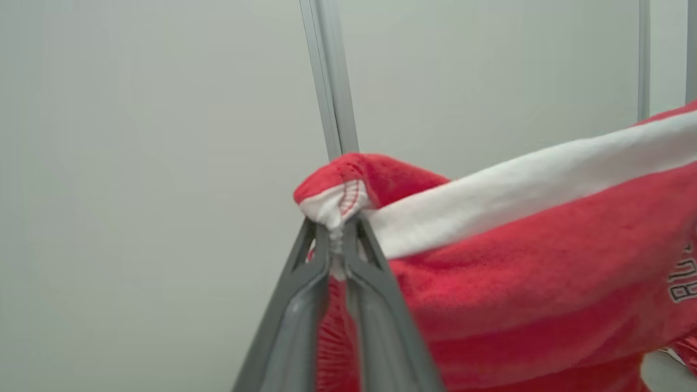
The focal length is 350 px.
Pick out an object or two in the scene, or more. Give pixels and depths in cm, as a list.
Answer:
- vertical metal profile [324,63]: 65.5 cm

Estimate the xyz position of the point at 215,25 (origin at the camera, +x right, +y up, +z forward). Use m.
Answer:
(-0.218, 0.281, 0.554)

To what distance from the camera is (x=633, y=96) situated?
89.6 centimetres

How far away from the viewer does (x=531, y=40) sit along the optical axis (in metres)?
0.859

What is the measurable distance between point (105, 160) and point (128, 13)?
0.224 metres

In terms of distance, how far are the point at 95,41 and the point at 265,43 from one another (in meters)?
0.254

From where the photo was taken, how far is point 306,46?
631 millimetres

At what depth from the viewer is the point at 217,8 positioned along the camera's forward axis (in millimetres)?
551

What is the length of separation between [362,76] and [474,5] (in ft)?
1.132

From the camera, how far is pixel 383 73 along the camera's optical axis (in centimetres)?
71.5

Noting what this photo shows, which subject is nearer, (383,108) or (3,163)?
(3,163)

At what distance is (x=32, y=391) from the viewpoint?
50.6cm

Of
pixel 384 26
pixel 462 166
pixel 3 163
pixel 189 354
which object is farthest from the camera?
pixel 462 166

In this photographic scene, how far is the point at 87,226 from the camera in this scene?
513 millimetres

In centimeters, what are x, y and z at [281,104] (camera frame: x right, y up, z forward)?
(-12.3, 16.8, 62.6)

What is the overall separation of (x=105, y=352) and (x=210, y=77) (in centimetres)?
48.8

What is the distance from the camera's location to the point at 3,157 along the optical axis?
452 millimetres

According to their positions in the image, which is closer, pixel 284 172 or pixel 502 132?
pixel 284 172
